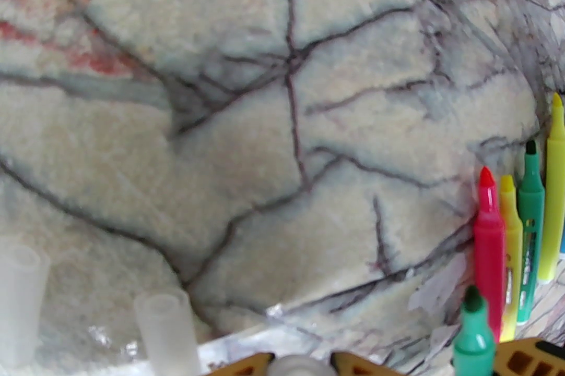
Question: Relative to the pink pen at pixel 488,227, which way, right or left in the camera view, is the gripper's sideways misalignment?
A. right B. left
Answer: B

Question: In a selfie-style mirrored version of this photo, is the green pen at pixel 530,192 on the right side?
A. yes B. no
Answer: B

